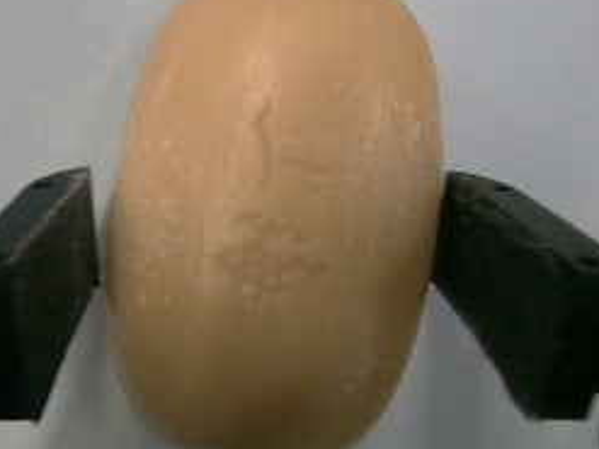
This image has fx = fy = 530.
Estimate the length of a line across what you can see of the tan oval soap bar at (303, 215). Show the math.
Physical span ≈ 5.4 cm
Endpoints: (117, 191), (432, 233)
Span in the image = √((432 - 117)² + (233 - 191)²) = 318 px
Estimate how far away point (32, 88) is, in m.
0.11
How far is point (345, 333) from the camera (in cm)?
8.3
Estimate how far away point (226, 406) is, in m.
0.08
